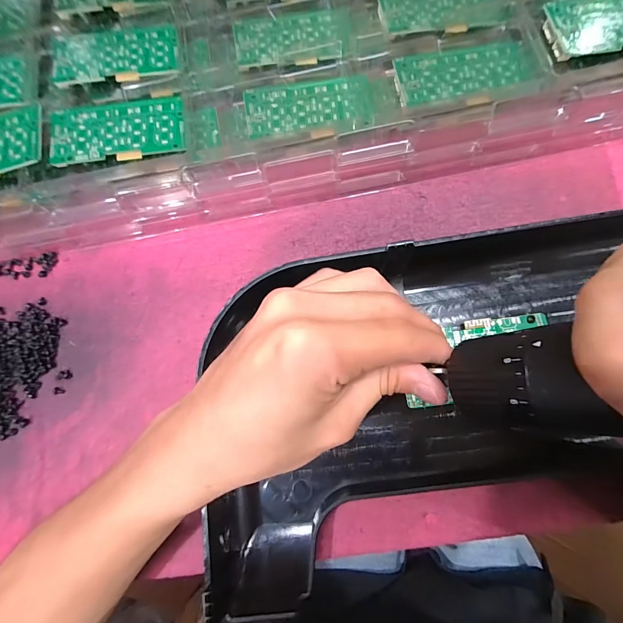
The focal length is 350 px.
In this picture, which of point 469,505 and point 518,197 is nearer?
point 469,505

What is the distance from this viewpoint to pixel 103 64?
10.30 inches

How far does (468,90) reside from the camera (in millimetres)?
249

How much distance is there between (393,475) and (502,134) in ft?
0.79

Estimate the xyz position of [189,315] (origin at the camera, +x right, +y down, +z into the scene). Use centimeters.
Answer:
(-8.8, 0.3, 25.4)

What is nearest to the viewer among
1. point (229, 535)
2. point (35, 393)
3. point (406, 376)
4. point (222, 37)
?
point (406, 376)

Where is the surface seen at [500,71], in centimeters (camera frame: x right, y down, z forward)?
(13.8, -17.4, 25.5)

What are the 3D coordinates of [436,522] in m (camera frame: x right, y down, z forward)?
(0.075, 0.127, 0.211)

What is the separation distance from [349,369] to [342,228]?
15.6 cm

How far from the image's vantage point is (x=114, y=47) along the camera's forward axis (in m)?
0.27

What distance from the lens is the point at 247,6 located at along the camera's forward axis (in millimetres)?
297

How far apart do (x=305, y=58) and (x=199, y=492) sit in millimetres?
303

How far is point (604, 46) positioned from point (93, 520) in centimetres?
40.1

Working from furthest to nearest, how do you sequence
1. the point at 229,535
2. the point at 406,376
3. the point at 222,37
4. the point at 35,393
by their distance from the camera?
the point at 222,37
the point at 35,393
the point at 229,535
the point at 406,376

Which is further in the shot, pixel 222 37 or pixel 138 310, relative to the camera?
pixel 222 37

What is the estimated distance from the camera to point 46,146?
0.791ft

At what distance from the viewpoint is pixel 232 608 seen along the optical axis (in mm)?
188

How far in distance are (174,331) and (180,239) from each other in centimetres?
7.0

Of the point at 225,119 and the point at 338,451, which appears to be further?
the point at 225,119

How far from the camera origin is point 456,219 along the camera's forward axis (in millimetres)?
253

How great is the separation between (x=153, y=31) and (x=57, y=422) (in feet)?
0.98

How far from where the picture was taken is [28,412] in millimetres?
246

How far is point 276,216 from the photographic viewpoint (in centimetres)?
26.4
